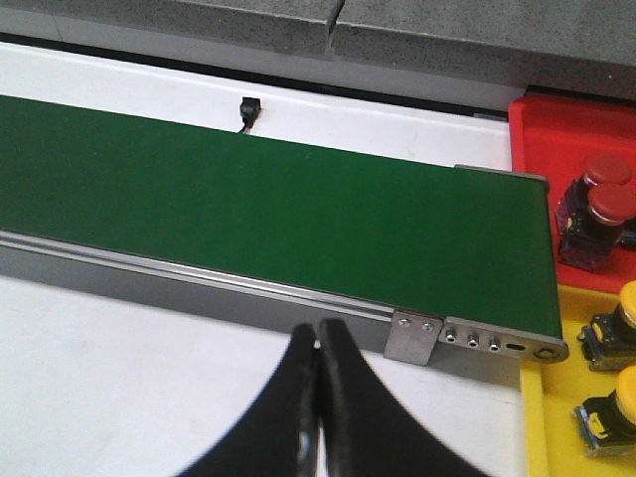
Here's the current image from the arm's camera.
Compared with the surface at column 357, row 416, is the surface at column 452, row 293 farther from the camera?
Yep
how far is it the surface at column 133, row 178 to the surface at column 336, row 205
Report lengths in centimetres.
16.9 cm
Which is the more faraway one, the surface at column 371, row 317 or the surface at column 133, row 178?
The surface at column 133, row 178
